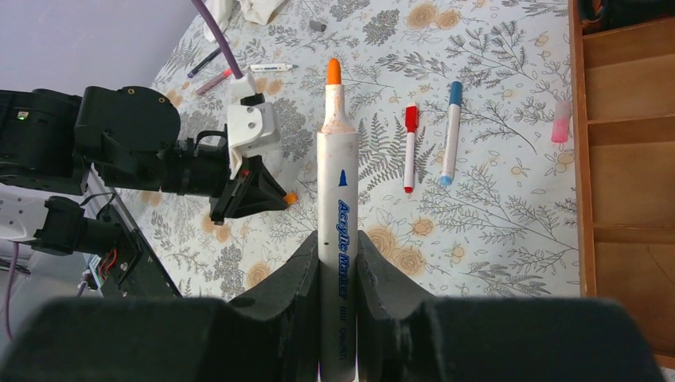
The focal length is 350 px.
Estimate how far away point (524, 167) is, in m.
0.332
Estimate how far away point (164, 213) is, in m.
0.611
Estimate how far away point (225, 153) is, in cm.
36.4
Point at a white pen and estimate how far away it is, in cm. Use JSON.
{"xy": [266, 67], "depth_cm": 59.4}
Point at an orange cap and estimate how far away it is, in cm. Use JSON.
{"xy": [333, 76], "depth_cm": 10.4}
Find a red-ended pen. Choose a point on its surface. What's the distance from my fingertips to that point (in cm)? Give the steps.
Where the fingertips would meet: pixel (338, 237), depth ~ 14.9 cm
Red-ended pen: pixel (411, 111), depth ~ 40.4 cm
Forward = object depth - fingertip depth = 40.4 - 14.9 = 25.5 cm
Right of the fingertips ~ 8.3 cm
Down from the fingertips ~ -11.7 cm
Straight-line distance = sqrt(forward**2 + right**2 + down**2) = sqrt(25.5**2 + 8.3**2 + (-11.7)**2) = 29.3 cm
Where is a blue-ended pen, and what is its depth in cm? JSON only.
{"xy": [455, 87], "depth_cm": 38.9}
